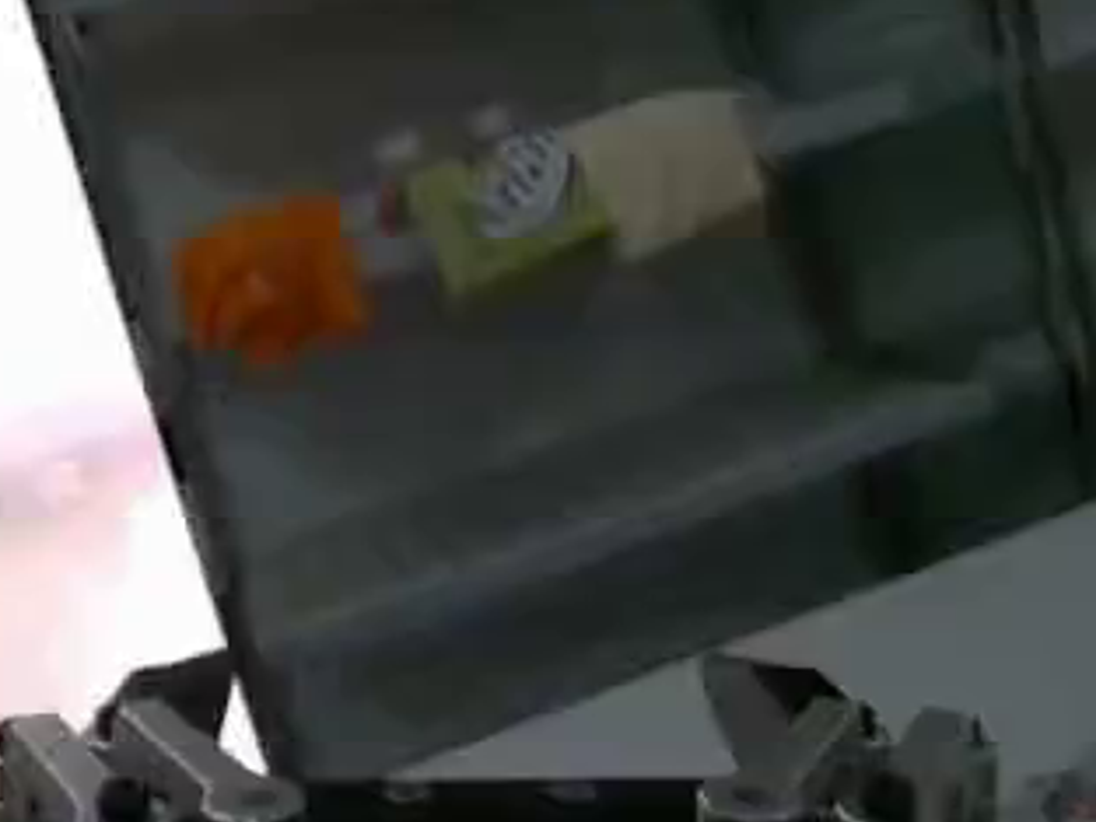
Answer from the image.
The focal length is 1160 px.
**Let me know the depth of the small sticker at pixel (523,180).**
121.8 centimetres.

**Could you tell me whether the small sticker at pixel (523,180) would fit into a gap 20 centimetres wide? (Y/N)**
Y.

